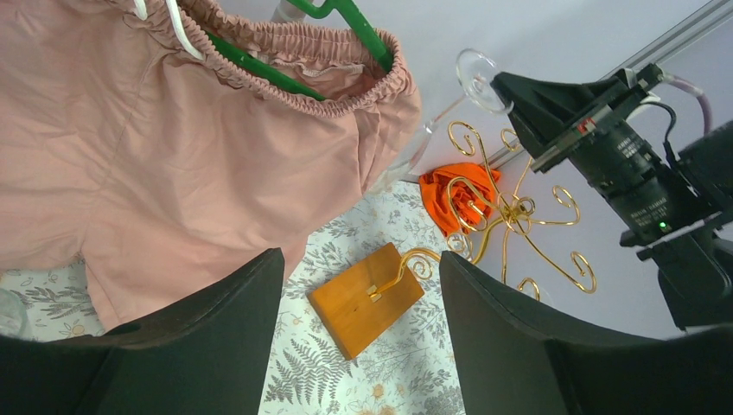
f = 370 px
Depth reading at pixel (648,43)?
1) 41.7 centimeters 2) 68.1 centimeters
2
Find the distance between pixel (353,156) and the camera.
1) 11.5 centimeters 2) 35.6 centimeters 3) 20.3 centimeters
2
Tell me how far into the scene pixel (509,48) sits, measured from the camera.
1) 283.8 centimeters 2) 131.8 centimeters 3) 61.2 centimeters 4) 611.1 centimeters
3
the camera and pixel (119,19) more than 10 centimeters apart?
1) Yes 2) No
1
Between pixel (307,54) and pixel (437,272), which is further from where the shot was taken?
1) pixel (307,54) 2) pixel (437,272)
2
camera to pixel (273,220) distance pls
1) 123.6 centimeters 2) 86.2 centimeters 3) 41.9 centimeters 4) 60.1 centimeters
3
What's the 3D distance pixel (273,220) to pixel (509,48)?
1) 28.9 centimeters 2) 48.1 centimeters
2
